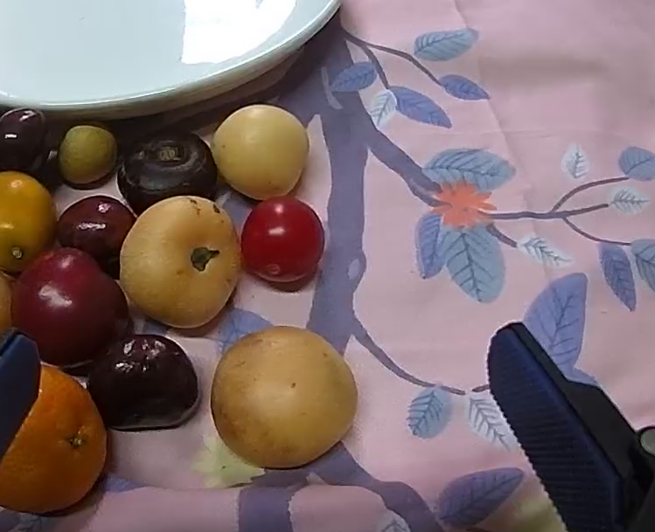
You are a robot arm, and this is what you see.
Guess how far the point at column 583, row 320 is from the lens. around 19.8 cm
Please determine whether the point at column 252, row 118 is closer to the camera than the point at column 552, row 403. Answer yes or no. no
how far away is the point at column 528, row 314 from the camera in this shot around 20.0 cm
